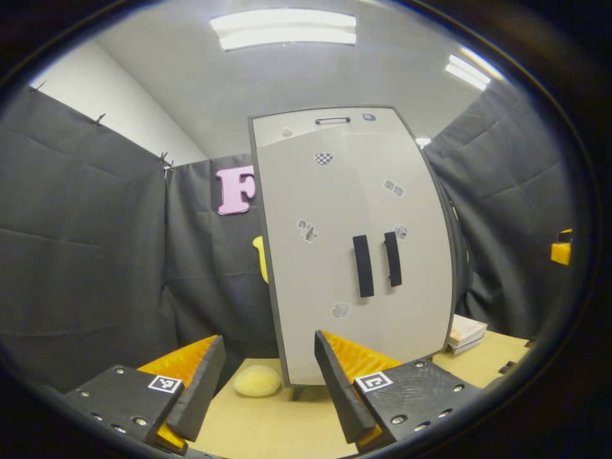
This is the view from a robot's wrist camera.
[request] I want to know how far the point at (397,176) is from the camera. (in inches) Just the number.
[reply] 20.8
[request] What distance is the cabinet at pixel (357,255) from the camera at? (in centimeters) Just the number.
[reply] 46.5
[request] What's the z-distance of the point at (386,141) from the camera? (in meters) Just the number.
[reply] 0.556
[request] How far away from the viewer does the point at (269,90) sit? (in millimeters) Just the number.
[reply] 1854
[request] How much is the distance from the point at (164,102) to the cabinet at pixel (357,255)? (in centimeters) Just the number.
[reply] 266.7
